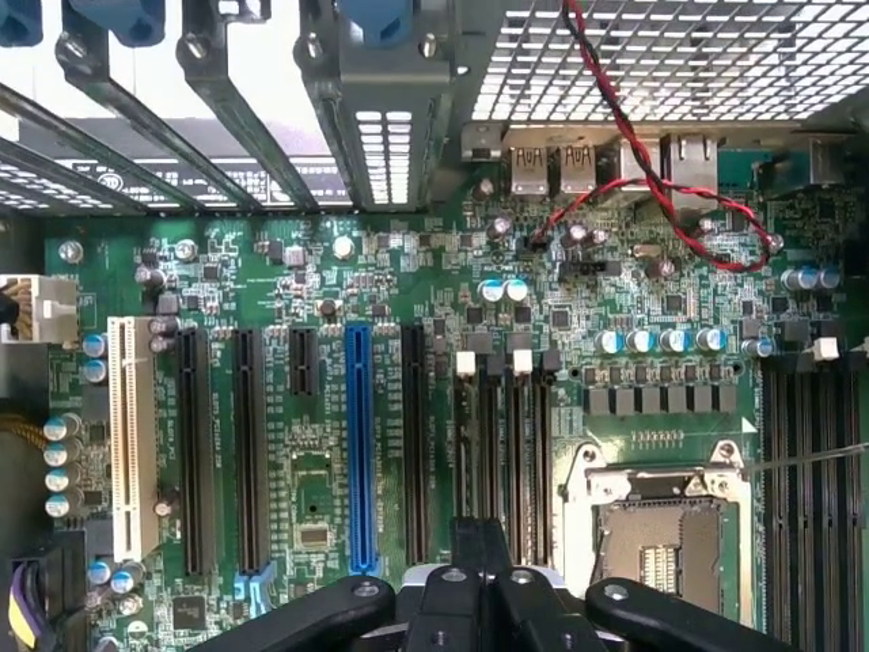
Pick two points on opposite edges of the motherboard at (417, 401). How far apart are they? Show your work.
Real size ≈ 27.7 cm
Opposite edges: (52, 412), (770, 392)
Size in pixels = sqrt((770 - 52)^2 + (412 - 392)^2) = 718 px
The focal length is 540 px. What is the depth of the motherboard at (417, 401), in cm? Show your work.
Distance from the camera = focal length * real size / size in pixels = 540 * 27.7 / 718 = 20.8 cm
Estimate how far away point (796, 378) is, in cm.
20.9
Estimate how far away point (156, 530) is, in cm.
19.6
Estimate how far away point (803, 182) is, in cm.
19.1
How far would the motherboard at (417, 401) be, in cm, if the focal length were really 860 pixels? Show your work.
Distance from the camera = focal length * real size / size in pixels = 860 * 27.7 / 718 = 33.2 cm
